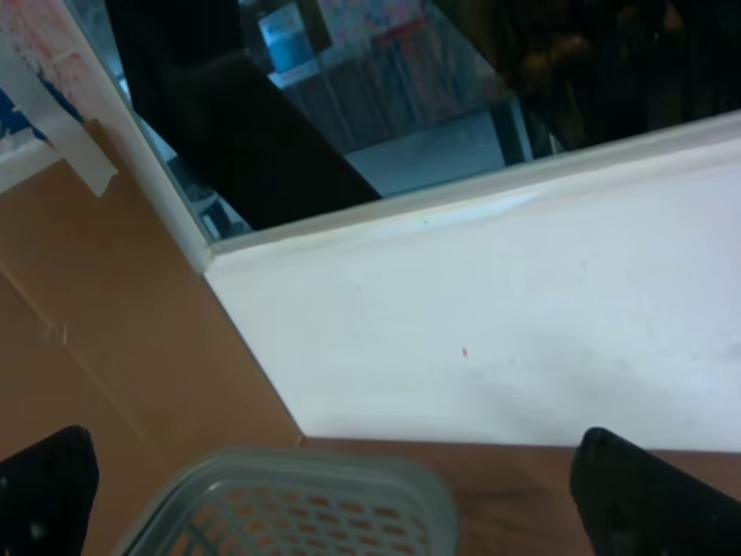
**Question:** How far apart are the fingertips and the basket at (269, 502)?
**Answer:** 435 mm.

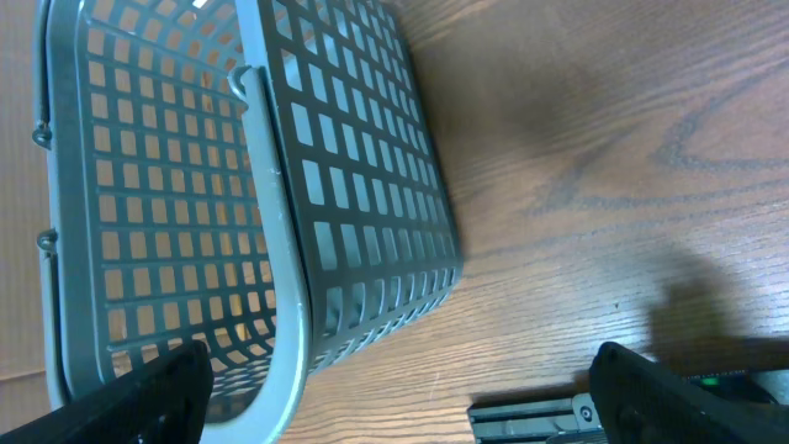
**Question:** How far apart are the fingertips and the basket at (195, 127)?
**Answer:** 391 mm.

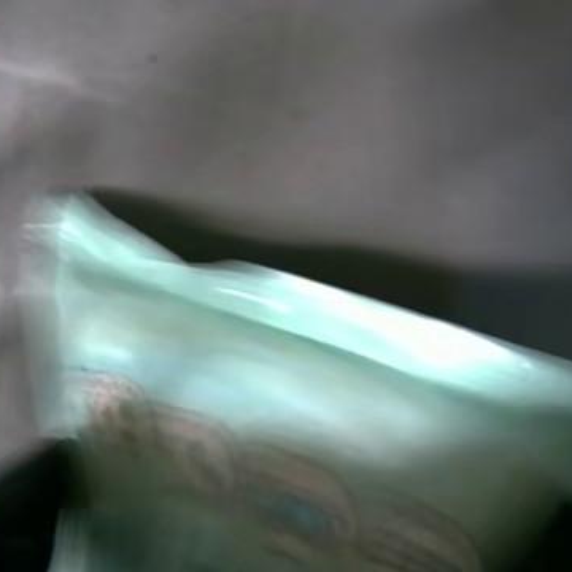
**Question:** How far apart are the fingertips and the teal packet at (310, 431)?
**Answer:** 20 mm.

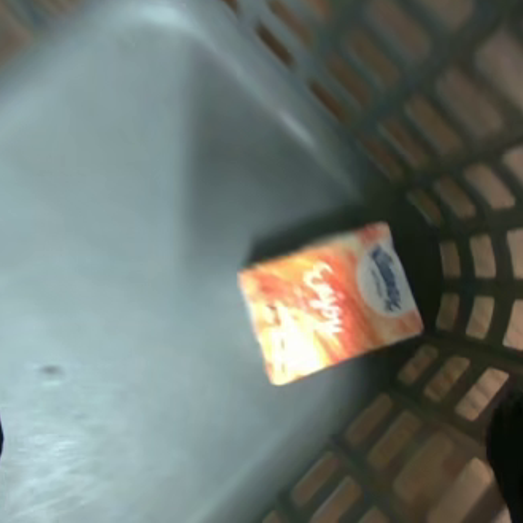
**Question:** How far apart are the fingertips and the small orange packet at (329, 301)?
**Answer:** 136 mm.

